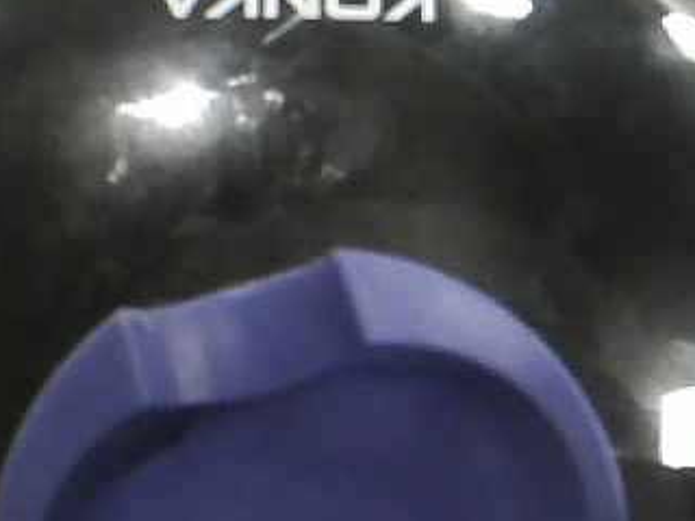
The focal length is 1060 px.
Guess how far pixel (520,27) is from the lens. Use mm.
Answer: Estimated at 154 mm.
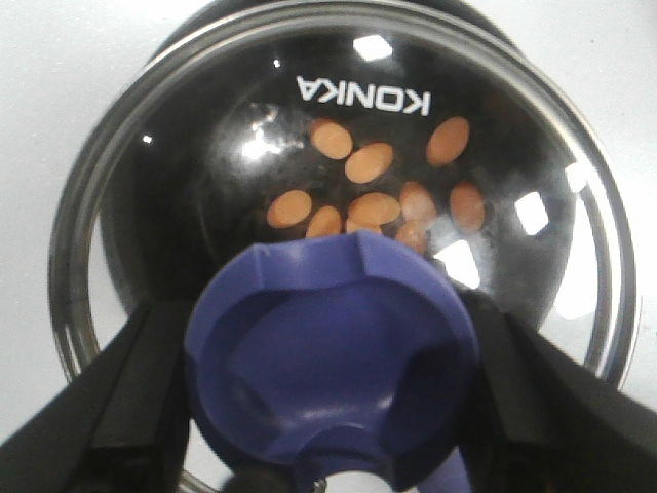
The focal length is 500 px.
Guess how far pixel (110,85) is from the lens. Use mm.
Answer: Estimated at 275 mm.
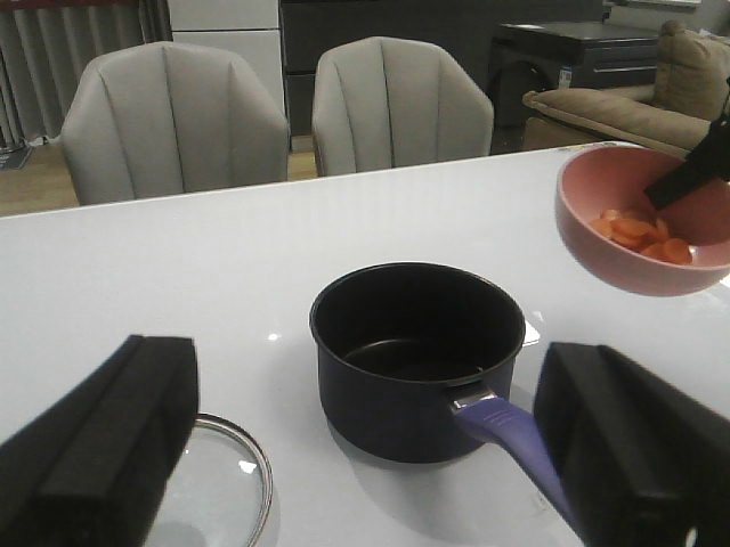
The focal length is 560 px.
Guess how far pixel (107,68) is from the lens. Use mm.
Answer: Estimated at 1248 mm.
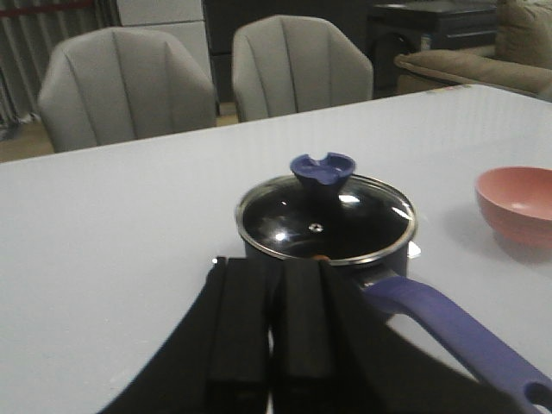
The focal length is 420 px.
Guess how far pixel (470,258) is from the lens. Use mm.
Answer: Estimated at 472 mm.
